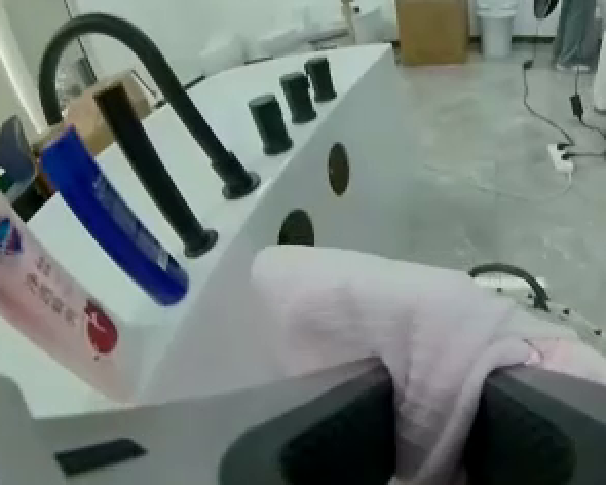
**is the surface at (x=418, y=241) behind the surface at (x=196, y=383) depth-wise
a) Yes
b) No**
a

**Distance of the surface at (x=461, y=5) from the lens?
a) 191.0 centimetres
b) 285.8 centimetres**
a

**which one is more distant the surface at (x=520, y=165) or the surface at (x=539, y=227)
a) the surface at (x=539, y=227)
b) the surface at (x=520, y=165)**
b

**If you measured from the camera, would the surface at (x=263, y=163) or the surface at (x=245, y=72) be closer?
a) the surface at (x=245, y=72)
b) the surface at (x=263, y=163)**
b

**Not the pixel distance, the real one: how far is the surface at (x=461, y=5) from the surface at (x=263, y=163)?
a) 263.6 centimetres
b) 543.9 centimetres**
a

**how far is it the surface at (x=245, y=72) to the surface at (x=539, y=227)
a) 13.2 centimetres
b) 125.6 centimetres
c) 27.9 centimetres
d) 59.2 centimetres**
b

**The surface at (x=520, y=165) is how far from the surface at (x=418, y=241)?
a) 63.8 centimetres
b) 111.4 centimetres
c) 36.5 centimetres
d) 194.6 centimetres**
a

